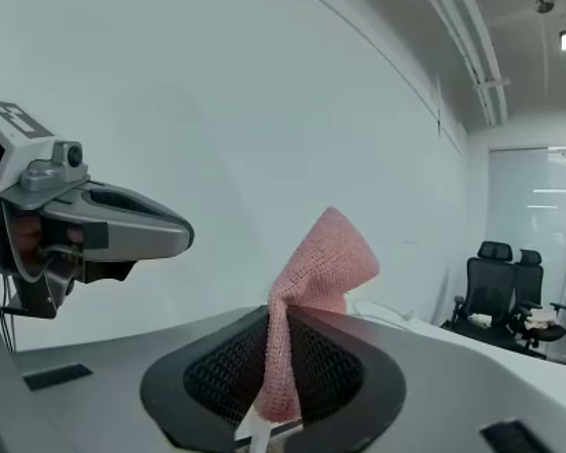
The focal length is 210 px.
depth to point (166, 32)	41.3 cm.
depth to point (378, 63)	91.2 cm.
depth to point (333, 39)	72.6 cm.
